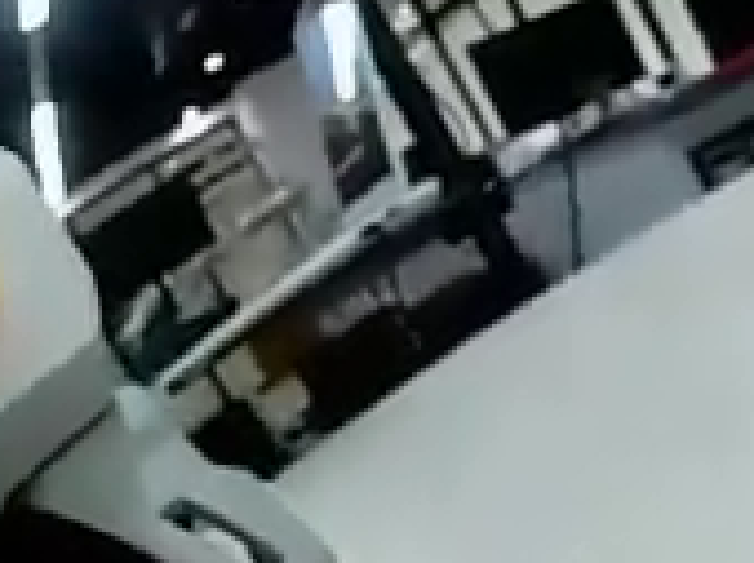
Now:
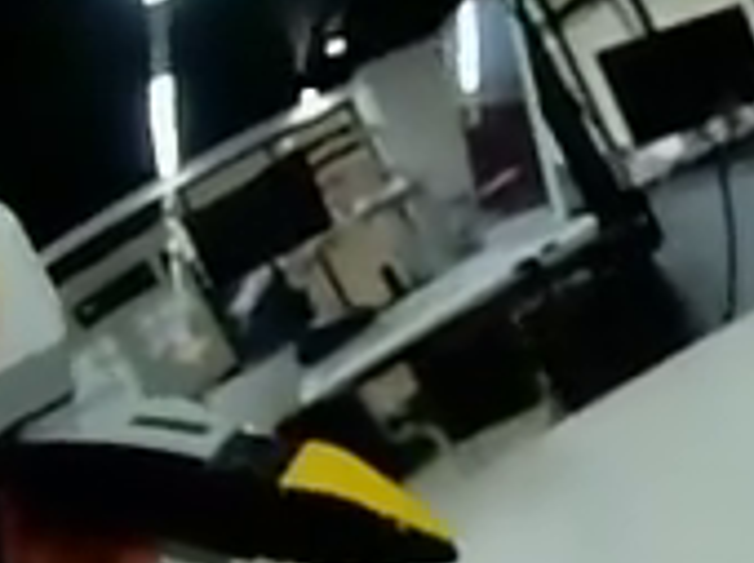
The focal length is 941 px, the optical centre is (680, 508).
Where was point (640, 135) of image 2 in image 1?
[514, 126]
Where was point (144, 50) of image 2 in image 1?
[24, 77]
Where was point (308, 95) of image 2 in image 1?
[189, 115]
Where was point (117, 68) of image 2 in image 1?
out of view
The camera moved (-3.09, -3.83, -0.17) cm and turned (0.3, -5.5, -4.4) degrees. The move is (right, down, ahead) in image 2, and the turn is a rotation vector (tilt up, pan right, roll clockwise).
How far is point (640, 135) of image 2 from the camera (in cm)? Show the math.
Match in image 1: (514, 126)
Lens distortion: too large to triangulate
Depth by eye: about 244.7 cm
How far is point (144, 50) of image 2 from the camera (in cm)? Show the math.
Match in image 1: (24, 77)
Lens distortion: too large to triangulate
Depth by eye: about 330.6 cm
